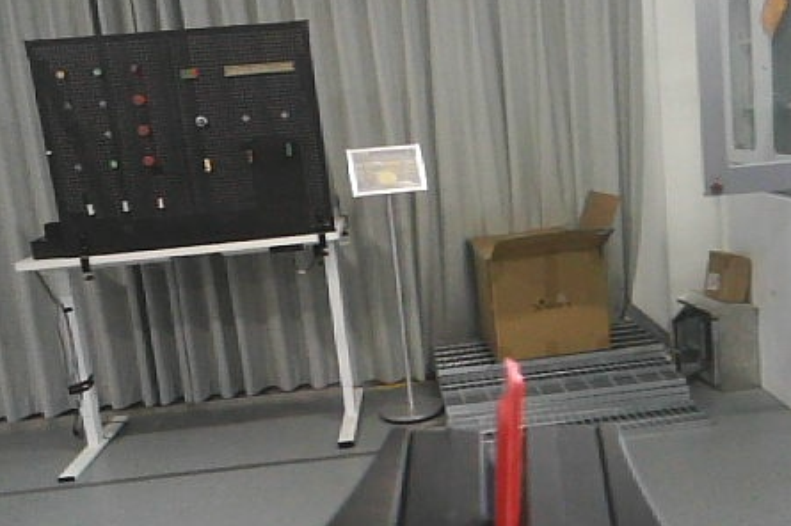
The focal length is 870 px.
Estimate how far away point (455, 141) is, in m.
3.964
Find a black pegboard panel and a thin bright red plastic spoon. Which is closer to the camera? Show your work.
Black pegboard panel: pixel (176, 125), depth: about 312.6 cm
Thin bright red plastic spoon: pixel (514, 471), depth: about 9.1 cm
Compare the depths: 9.1 < 312.6
Answer: thin bright red plastic spoon
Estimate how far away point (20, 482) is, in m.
3.238
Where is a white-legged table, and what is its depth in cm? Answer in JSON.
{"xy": [217, 247], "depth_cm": 320.2}
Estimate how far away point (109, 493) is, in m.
3.078
